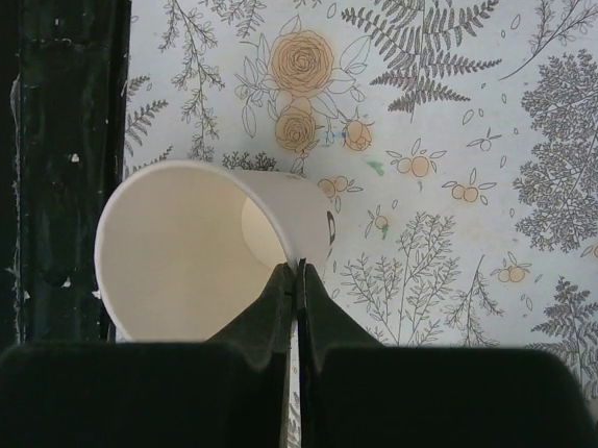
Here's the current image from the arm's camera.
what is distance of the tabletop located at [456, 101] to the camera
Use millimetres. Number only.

249

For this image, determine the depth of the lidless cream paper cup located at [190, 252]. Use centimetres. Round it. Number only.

21

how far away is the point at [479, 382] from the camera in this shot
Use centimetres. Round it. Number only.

3

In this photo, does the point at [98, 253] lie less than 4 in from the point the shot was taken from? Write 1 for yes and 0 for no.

0

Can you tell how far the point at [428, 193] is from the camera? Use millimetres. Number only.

261

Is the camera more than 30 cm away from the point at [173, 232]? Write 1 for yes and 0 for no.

0

